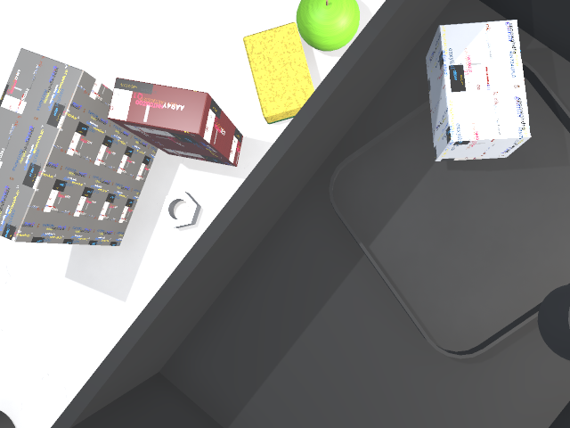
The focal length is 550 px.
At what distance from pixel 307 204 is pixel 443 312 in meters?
0.20

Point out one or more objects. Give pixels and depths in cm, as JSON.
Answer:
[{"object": "sponge", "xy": [279, 71], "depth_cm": 62.3}, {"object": "box", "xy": [65, 158], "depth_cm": 47.9}, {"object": "nut", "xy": [171, 205], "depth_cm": 65.0}, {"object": "tray", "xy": [464, 224], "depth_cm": 62.0}]

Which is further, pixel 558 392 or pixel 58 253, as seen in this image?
pixel 58 253

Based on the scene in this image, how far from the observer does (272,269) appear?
2.105ft

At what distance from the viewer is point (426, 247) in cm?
62.3

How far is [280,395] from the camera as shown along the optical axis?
0.63m

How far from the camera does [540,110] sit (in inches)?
24.46

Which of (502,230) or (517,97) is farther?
(502,230)

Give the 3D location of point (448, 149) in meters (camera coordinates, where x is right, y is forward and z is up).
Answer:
(0.164, 0.548, 0.065)

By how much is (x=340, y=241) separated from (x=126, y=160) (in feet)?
0.84

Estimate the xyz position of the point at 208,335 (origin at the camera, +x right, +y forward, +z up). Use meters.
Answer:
(-0.090, 0.643, -0.143)

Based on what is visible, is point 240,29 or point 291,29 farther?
point 240,29

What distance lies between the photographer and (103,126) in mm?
522

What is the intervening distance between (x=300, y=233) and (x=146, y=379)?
23.7cm

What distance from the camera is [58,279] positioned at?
2.200ft

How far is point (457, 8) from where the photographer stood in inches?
25.30

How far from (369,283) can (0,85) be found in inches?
20.69

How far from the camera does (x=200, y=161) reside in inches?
26.12
